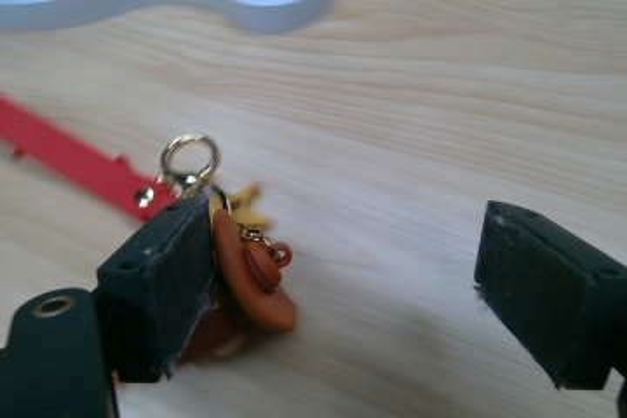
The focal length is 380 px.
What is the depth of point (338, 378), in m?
0.115
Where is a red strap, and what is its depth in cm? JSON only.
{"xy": [105, 175], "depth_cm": 15.1}
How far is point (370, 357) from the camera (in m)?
0.117
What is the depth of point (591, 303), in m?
0.064
